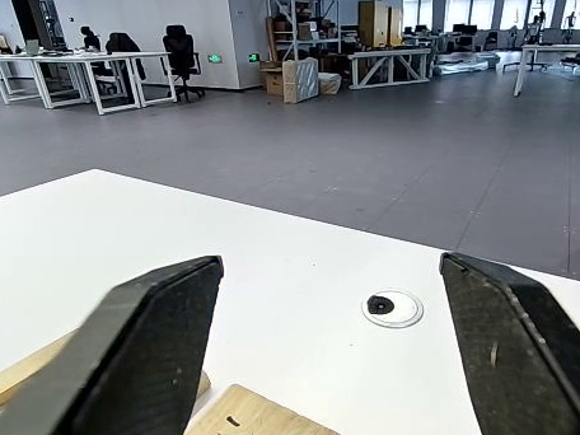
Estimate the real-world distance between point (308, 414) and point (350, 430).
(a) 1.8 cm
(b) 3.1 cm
(b) 3.1 cm
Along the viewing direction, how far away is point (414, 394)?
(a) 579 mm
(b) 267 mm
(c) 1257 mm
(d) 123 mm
(b) 267 mm
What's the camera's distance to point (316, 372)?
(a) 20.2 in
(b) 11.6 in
(b) 11.6 in
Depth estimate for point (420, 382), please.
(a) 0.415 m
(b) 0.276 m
(b) 0.276 m
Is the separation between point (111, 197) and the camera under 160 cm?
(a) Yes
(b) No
(a) Yes
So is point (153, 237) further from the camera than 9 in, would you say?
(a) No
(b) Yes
(b) Yes
